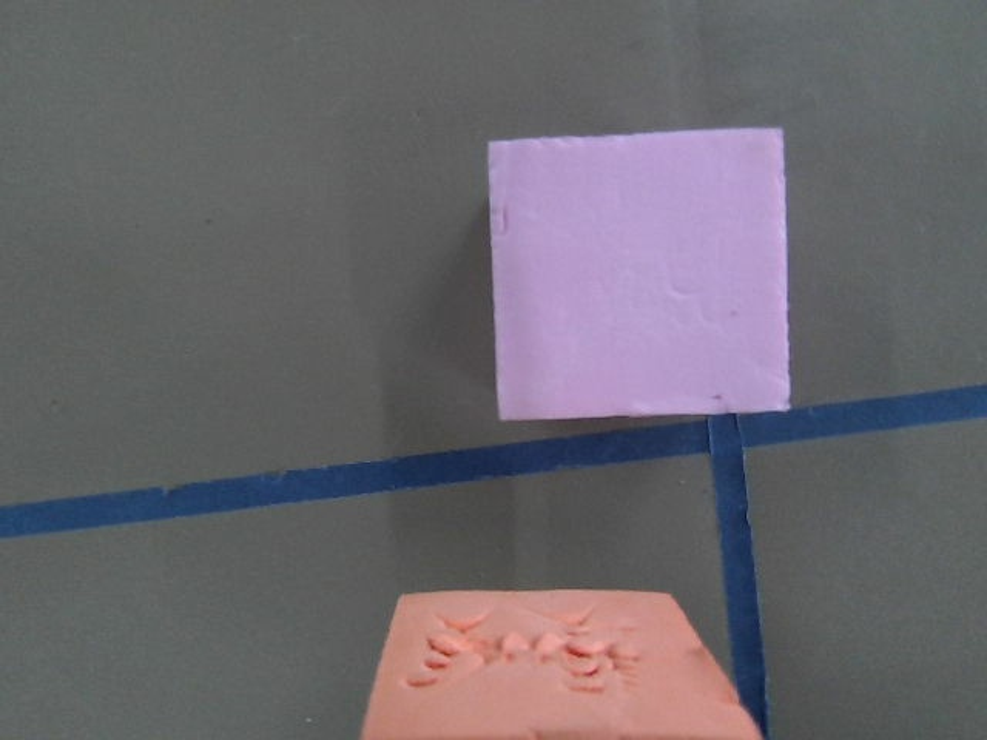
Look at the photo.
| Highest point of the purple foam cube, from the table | 60 millimeters |
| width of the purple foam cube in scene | 61 millimeters |
